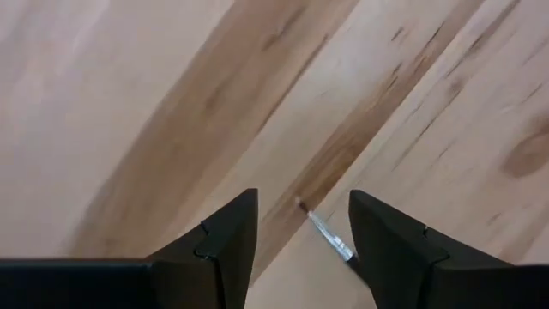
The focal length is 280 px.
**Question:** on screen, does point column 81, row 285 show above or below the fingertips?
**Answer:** below

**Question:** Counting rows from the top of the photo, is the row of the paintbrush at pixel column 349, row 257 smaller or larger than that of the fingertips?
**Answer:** larger

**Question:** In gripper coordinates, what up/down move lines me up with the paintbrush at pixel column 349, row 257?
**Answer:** 4.1 centimeters down

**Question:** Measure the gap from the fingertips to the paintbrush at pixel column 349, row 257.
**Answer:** ~5.3 centimeters

